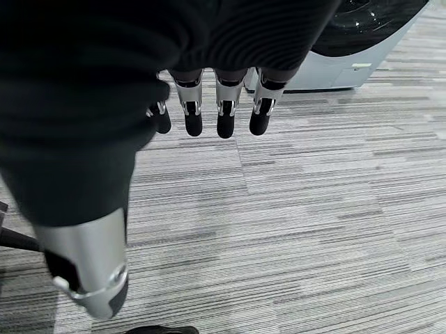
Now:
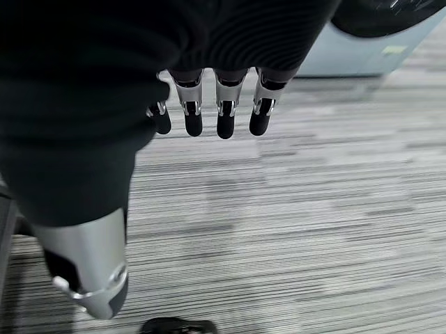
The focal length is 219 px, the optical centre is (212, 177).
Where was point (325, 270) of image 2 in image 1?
[301, 272]
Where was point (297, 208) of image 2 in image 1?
[275, 214]
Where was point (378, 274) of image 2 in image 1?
[350, 274]
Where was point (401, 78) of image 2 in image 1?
[369, 91]
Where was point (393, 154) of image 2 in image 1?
[362, 161]
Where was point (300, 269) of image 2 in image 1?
[278, 272]
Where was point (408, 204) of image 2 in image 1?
[376, 208]
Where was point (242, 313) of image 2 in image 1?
[223, 318]
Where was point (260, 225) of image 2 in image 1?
[240, 231]
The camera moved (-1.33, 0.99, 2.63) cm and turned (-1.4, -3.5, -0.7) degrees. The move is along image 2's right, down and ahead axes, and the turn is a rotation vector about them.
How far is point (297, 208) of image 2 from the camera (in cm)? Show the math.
Same point in image 1: (275, 214)
Lens distortion: small
Without the rotation = (275, 214) rotated by (1.4, 3.5, 0.7) degrees = (289, 210)
Disparity in x = 289 − 297 = -8 px, too small to triangulate
Depth ≈ 65.4 cm
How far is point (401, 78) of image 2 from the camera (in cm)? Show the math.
Same point in image 1: (369, 91)
Lens distortion: small
Without the rotation = (369, 91) rotated by (1.4, 3.5, 0.7) degrees = (393, 83)
Disparity in x = 393 − 401 = -8 px, too small to triangulate
Depth ≈ 91.9 cm
